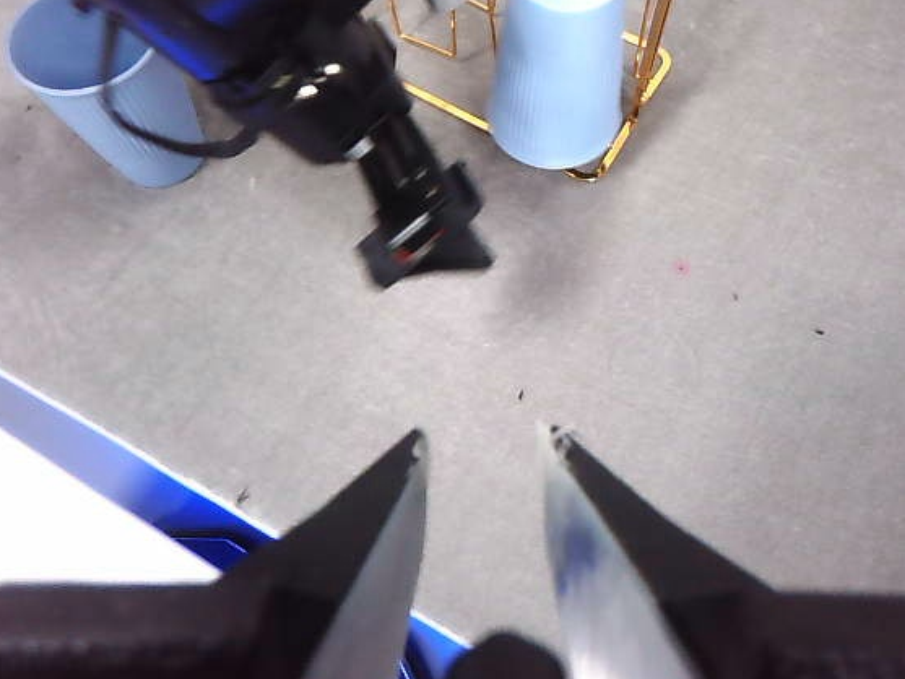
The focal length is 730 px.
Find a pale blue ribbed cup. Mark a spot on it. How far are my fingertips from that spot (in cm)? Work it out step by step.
Where the fingertips would meet: at (495, 445), depth: about 13.4 cm
Pale blue ribbed cup: at (556, 119), depth: about 40.9 cm
Forward = object depth - fingertip depth = 40.9 - 13.4 = 27.5 cm
Right of the fingertips: about 3.4 cm
Down from the fingertips: about -13.0 cm
Distance = sqrt(forward^2 + right^2 + down^2) = sqrt(27.5^2 + 3.4^2 + (-13.0)^2) = 30.6 cm
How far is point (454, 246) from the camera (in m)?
0.33
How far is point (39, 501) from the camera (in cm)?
40.4
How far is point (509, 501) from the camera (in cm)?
40.4
